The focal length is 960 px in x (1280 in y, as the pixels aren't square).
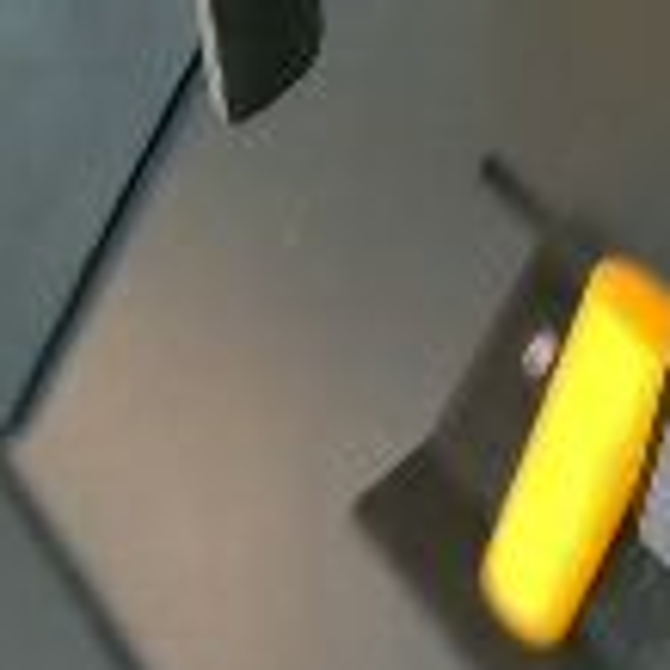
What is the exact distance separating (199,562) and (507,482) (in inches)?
5.61

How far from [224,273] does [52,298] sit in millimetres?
89

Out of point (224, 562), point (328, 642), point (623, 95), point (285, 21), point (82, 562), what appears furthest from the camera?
point (82, 562)

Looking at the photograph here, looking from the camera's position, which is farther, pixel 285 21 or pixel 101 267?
pixel 101 267

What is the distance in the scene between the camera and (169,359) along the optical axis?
0.43 metres

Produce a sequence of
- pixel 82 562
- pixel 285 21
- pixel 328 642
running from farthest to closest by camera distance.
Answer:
pixel 82 562 > pixel 328 642 > pixel 285 21

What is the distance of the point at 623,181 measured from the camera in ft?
1.12

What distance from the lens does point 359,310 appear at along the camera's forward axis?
1.272 ft

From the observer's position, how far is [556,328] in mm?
340

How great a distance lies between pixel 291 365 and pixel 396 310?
0.05m

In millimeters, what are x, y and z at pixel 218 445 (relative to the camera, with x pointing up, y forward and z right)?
(-36, 414, -49)

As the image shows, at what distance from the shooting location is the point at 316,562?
385 millimetres

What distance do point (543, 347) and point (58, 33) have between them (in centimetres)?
23.2

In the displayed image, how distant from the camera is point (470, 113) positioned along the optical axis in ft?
1.22

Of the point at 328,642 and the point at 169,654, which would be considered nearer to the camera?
the point at 328,642

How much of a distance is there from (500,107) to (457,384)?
0.08 m

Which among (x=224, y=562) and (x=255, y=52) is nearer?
(x=255, y=52)

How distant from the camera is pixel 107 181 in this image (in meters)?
0.44

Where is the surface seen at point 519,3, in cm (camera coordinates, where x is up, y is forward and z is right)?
(9.4, 36.9, 7.1)

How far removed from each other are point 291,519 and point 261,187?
0.11 m

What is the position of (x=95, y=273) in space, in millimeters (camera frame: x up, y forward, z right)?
(20, 456, -110)

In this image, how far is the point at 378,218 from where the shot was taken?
1.272ft

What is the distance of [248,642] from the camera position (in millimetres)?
396
